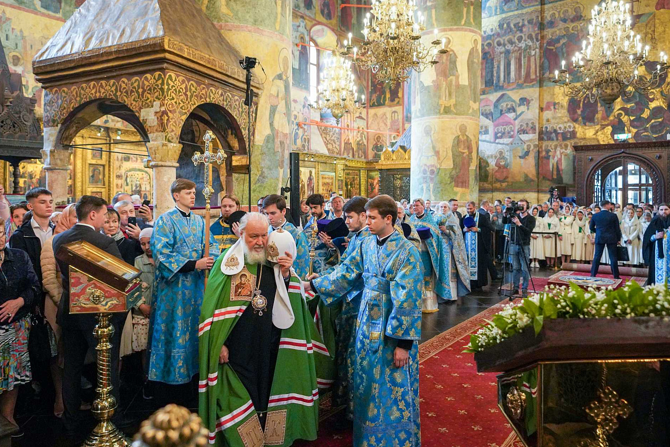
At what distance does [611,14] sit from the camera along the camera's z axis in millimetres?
13994

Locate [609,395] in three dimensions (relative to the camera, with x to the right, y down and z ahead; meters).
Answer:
(0.89, 0.56, 1.58)

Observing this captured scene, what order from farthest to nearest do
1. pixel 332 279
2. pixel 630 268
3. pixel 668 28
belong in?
pixel 668 28 → pixel 630 268 → pixel 332 279

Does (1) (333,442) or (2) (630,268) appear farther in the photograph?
(2) (630,268)

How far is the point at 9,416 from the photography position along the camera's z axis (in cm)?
377

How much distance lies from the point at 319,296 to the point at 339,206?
4.60 metres

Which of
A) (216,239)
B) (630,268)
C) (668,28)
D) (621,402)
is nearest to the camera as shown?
(621,402)

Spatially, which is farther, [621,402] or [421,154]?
[421,154]

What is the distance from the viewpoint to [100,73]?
5.73m

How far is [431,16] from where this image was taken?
13601mm

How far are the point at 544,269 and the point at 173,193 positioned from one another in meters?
13.6

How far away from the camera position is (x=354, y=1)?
84.1 ft

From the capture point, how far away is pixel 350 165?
69.8 feet

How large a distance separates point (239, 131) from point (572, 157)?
18021 millimetres

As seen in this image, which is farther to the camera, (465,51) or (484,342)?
(465,51)

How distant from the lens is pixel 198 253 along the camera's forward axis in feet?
14.9

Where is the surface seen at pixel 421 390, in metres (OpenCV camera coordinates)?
(0.87, 1.69, 4.89)

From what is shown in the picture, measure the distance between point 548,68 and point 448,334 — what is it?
18312 millimetres

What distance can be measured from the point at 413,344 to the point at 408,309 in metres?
0.30

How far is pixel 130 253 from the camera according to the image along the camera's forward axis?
489 centimetres

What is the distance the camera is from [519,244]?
9852 millimetres

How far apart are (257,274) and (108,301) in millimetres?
1094

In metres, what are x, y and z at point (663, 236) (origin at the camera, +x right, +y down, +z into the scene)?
(6.02, 0.24, 9.03)
